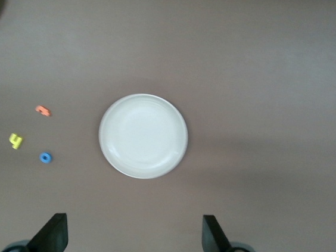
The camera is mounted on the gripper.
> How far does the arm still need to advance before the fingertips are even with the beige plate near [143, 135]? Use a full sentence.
Looking down the gripper's axis, the fingertips are behind the beige plate near [143, 135] by 15.2 in.
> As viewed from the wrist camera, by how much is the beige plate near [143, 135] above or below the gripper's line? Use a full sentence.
Seen from the wrist camera, the beige plate near [143, 135] sits off the gripper axis vertically, at 0.7 in up.
